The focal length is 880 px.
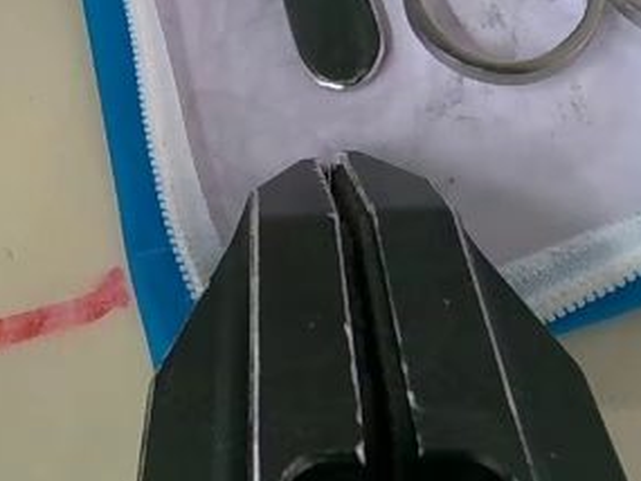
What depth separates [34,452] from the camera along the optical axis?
10.4 centimetres

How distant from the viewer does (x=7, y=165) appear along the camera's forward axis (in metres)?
0.117

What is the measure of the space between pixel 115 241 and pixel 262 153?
2.2 cm

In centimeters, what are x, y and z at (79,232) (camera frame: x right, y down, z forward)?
(-3.1, -0.1, 11.2)

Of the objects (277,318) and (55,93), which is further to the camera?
(55,93)

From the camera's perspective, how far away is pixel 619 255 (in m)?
0.096

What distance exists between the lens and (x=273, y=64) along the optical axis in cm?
11.1

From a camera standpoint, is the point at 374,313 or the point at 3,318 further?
the point at 3,318

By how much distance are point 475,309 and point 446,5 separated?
50 millimetres

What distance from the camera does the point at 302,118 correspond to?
108 mm

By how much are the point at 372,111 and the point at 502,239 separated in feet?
0.071

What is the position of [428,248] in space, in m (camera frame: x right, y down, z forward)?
(0.010, 0.000, 0.082)

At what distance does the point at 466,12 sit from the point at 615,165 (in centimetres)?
2.6

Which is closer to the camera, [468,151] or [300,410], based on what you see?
[300,410]

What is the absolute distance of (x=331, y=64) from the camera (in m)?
0.107

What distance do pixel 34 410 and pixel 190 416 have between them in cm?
4.9

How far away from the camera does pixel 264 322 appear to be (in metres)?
0.068

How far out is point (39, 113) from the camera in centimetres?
11.9

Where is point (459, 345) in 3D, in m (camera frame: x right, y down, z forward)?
(0.010, 0.008, 0.069)

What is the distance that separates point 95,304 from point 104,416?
1.3cm

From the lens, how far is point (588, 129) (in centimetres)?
10.2
